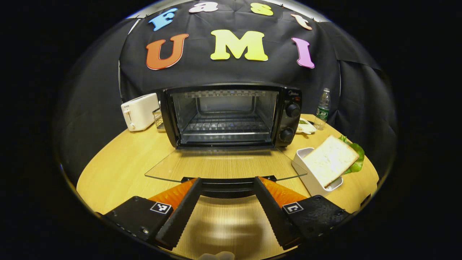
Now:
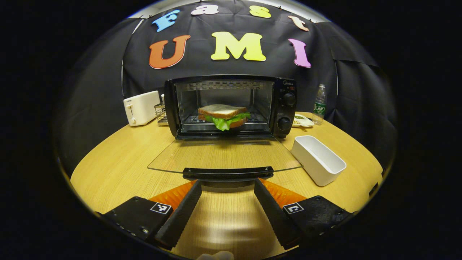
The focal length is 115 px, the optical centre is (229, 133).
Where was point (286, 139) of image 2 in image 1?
[287, 148]
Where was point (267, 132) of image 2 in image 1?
[269, 143]
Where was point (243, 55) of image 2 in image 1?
[244, 55]
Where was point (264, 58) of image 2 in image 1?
[266, 58]
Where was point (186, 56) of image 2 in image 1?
[184, 56]
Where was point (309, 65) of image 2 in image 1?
[312, 66]
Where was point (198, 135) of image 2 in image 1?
[198, 146]
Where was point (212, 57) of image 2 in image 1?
[212, 56]
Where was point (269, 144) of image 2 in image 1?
[269, 155]
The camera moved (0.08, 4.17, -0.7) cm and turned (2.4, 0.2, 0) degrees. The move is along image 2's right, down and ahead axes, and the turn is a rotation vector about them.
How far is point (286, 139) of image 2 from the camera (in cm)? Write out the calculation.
Same point in image 1: (287, 148)
Lens distortion: too large to triangulate
Depth: about 30.6 cm
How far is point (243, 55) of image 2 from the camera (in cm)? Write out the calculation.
Same point in image 1: (244, 55)
Lens distortion: too large to triangulate
Depth: about 50.5 cm
